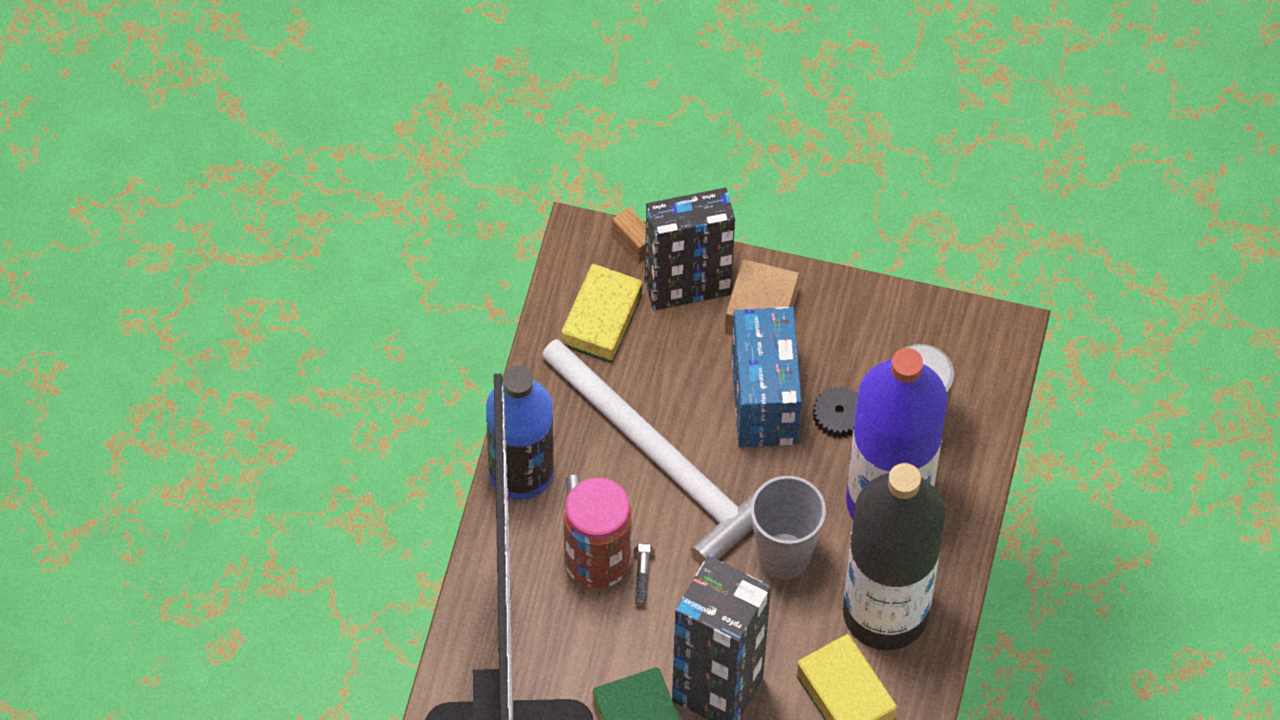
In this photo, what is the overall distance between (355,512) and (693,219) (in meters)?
0.924

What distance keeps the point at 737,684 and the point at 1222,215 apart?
4.574ft

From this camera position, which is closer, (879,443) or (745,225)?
(879,443)

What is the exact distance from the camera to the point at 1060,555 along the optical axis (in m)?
5.261

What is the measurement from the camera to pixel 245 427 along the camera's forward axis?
5329 mm

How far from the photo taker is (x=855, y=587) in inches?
172.66

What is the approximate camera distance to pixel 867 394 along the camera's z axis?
432.8 centimetres

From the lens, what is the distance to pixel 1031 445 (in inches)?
209.74

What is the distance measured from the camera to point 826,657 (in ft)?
14.524

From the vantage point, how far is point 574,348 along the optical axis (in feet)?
15.162

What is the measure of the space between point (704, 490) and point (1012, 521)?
847mm

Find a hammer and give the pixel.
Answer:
(660, 453)

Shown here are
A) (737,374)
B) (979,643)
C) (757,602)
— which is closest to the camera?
(757,602)

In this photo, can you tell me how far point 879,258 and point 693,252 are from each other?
92.1 centimetres

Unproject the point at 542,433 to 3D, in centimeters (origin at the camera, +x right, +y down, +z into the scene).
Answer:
(-9.8, 7.4, 443.2)

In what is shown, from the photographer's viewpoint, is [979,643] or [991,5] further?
[991,5]

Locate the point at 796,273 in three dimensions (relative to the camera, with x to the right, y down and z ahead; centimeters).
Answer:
(16.3, -9.0, 462.0)

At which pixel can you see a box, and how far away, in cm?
[766,377], 450.2 cm

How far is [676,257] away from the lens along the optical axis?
14.943 ft
